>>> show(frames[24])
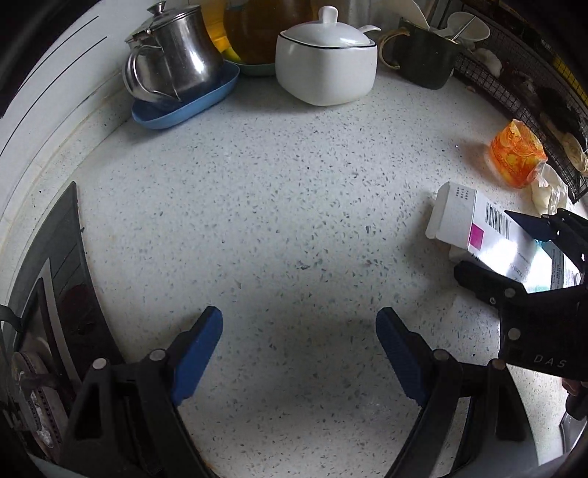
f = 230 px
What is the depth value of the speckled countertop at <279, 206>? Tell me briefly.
Maybe 13 centimeters.
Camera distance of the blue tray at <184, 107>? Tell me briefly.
It's 14 centimeters away.
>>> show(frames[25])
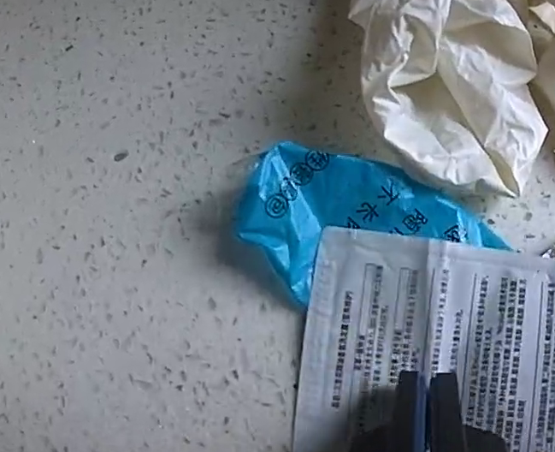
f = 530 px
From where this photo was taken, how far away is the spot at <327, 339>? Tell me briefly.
The depth is 12 centimeters.
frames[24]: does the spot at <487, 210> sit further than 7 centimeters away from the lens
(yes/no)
Yes.
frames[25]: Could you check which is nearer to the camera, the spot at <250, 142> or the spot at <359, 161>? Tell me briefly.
Should be the spot at <359, 161>.
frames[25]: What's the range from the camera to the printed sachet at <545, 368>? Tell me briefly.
About 10 centimeters.
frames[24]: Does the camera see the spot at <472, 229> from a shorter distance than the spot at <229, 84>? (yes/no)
Yes.
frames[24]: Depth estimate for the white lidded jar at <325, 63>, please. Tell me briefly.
It's roughly 12 centimeters from the lens.
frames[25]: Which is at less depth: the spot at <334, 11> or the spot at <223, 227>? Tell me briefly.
The closer one is the spot at <223, 227>.
